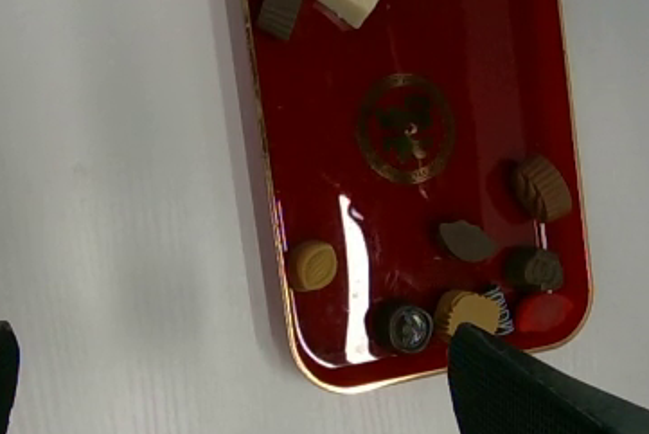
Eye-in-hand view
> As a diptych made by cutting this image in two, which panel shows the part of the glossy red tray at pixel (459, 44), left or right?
Right
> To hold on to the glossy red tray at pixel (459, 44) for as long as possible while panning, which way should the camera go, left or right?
Right
